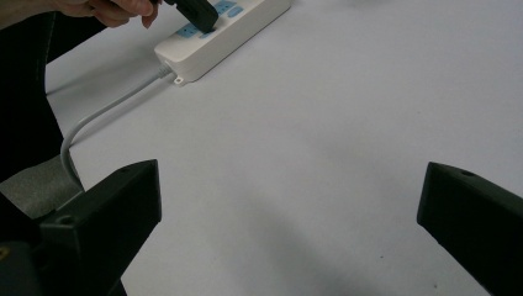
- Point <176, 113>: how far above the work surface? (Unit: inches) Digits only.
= 0.0
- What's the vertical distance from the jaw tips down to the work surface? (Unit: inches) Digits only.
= 2.4
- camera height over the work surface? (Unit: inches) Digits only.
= 5.9
